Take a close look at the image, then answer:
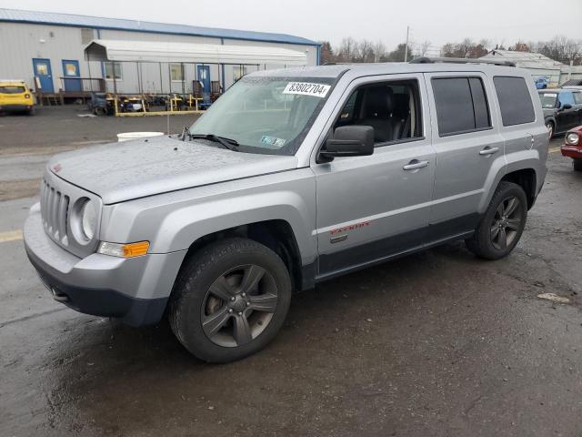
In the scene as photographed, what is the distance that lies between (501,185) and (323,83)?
91.5 inches

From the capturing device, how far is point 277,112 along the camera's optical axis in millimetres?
3826

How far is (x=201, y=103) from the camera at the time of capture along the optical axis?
93.9 ft

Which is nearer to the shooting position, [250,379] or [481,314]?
[250,379]

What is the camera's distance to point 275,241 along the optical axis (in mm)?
3504

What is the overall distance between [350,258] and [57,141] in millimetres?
13816

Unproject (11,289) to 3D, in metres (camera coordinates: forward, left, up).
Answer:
(4.33, 2.48, -0.62)

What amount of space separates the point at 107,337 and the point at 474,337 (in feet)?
8.96

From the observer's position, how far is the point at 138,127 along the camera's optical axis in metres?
19.1

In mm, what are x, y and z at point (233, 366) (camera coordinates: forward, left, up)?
(3262, 385, -986)

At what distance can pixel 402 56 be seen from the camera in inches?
2884

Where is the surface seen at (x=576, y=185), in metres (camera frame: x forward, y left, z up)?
(9.34, -5.45, 0.63)

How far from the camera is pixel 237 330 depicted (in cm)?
325

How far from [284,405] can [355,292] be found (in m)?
1.72

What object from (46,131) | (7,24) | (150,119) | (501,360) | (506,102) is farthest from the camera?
(7,24)

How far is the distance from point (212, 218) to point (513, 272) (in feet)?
11.2

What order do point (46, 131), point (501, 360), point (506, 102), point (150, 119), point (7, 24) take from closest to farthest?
point (501, 360)
point (506, 102)
point (46, 131)
point (150, 119)
point (7, 24)

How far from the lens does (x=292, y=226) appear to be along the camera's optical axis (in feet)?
10.8

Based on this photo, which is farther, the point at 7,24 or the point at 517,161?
the point at 7,24

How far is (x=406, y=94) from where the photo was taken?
419 cm

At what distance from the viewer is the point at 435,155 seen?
161 inches

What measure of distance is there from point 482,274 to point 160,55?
23168 mm

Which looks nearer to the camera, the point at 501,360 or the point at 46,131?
the point at 501,360
